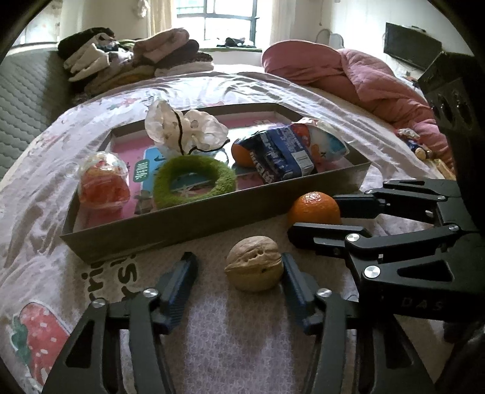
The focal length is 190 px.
Operator: Before I pick it up, is the walnut seen at (254, 263) wider than 3 inches? (Y/N)
Robot: N
Operator: i need the depth for the printed bedsheet seen at (242, 333)
Measure in inches. Digits only.
Robot: 3.5
Operator: Measure the walnut seen at (254, 263) to the printed bedsheet seen at (242, 333), straight line. Measure in inches. Digits only.
Robot: 1.7
